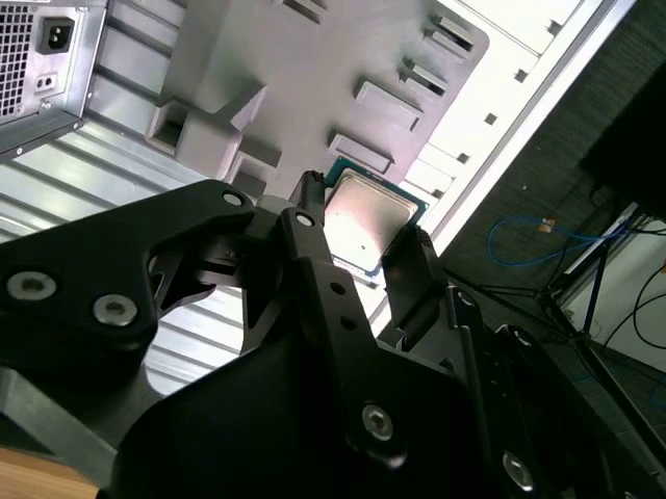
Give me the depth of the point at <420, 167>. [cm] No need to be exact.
The camera is 38cm from the point at <420, 167>.
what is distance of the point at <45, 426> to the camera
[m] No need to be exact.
Roughly 0.06m.
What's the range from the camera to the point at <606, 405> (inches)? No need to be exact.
Maybe 71in.
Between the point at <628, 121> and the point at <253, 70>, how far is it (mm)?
It's about 1248mm.
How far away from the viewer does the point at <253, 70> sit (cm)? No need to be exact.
About 33cm.
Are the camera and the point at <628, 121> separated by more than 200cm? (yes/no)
no
